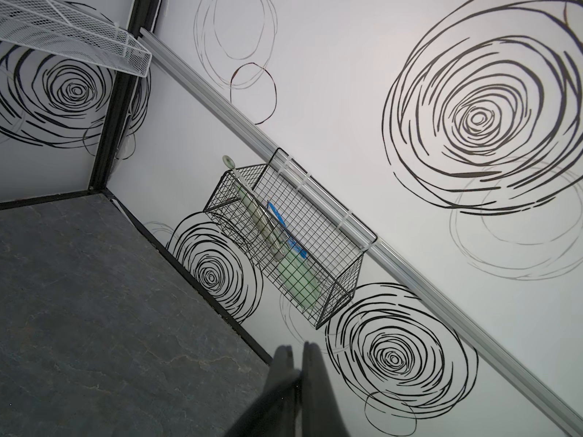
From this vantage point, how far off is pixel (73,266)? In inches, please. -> 21.0 in
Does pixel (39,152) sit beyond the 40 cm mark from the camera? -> yes
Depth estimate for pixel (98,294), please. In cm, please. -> 52.5 cm
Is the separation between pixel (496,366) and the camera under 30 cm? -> no
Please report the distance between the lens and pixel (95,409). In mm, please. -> 404 mm
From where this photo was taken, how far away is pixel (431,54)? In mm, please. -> 395 mm
